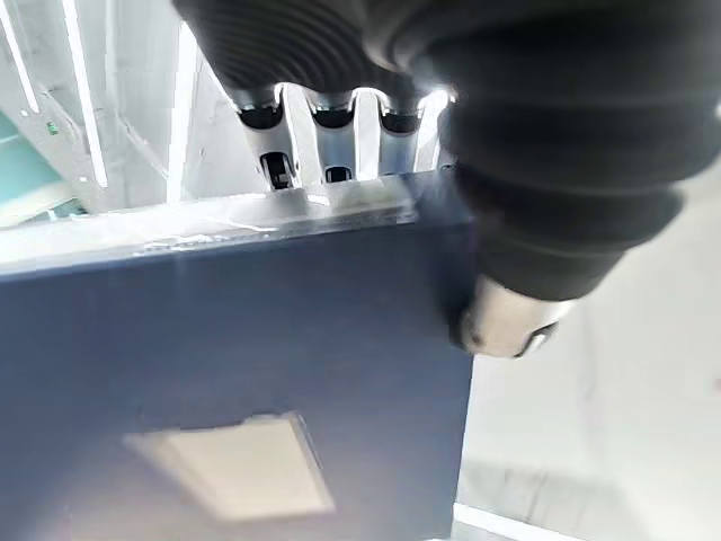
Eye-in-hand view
The real-world distance between the spot at pixel x=103, y=395 and the spot at pixel x=388, y=276 is approximately 4 in.
The real-world distance between the spot at pixel x=326, y=220 and the spot at pixel x=526, y=280 is approximately 2 in.
Judging by eye, the spot at pixel x=246, y=26 is 3 in from the camera.
Measured from the camera, the spot at pixel x=326, y=220 sits behind the spot at pixel x=632, y=27 by 2 in.
Between the spot at pixel x=103, y=395 and the spot at pixel x=526, y=280, the one lying at greater depth is the spot at pixel x=103, y=395.
From the lens, the spot at pixel x=384, y=162 is about 5 in away.
The depth of the spot at pixel x=388, y=276 is 4 in.
